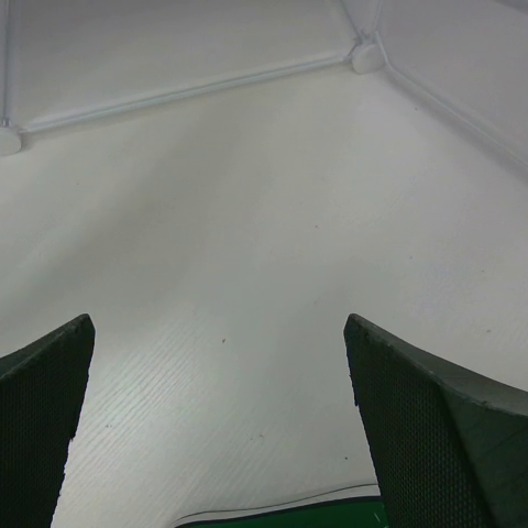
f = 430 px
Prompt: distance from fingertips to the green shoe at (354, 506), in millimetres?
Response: 229 millimetres

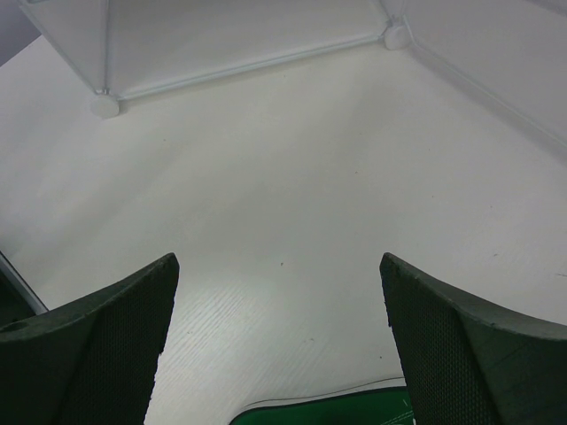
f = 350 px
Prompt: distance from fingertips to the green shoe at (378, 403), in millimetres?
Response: 217 millimetres

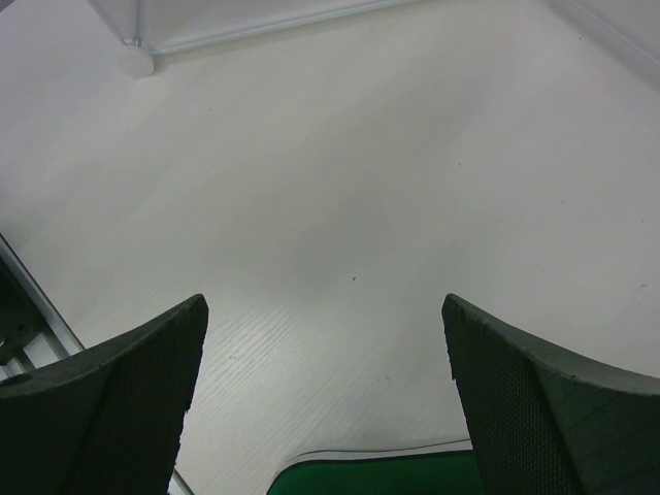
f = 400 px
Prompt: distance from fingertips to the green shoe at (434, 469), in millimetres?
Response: 181 millimetres

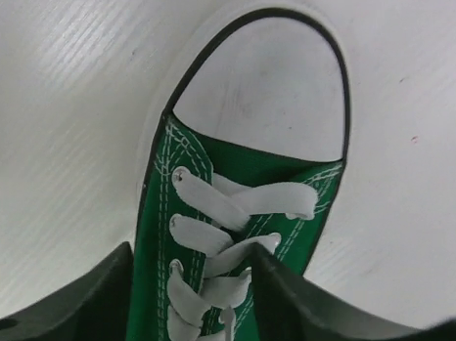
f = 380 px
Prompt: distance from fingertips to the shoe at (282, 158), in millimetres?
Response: 51 millimetres

